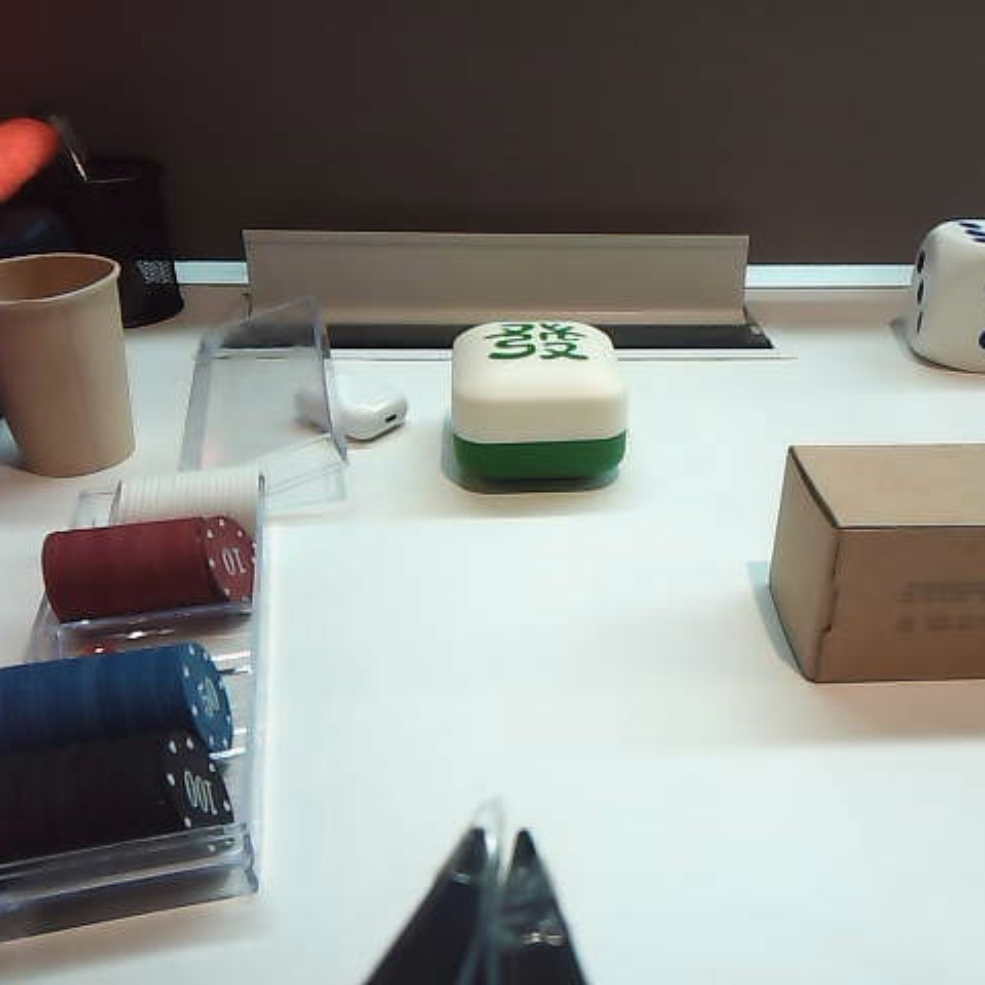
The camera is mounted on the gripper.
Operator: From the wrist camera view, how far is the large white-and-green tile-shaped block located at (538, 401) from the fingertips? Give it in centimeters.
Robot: 35.0 cm
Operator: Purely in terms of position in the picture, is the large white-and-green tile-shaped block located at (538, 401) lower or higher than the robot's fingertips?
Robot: higher
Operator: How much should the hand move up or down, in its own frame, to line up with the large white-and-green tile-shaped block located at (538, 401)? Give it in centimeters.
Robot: down 9.3 cm
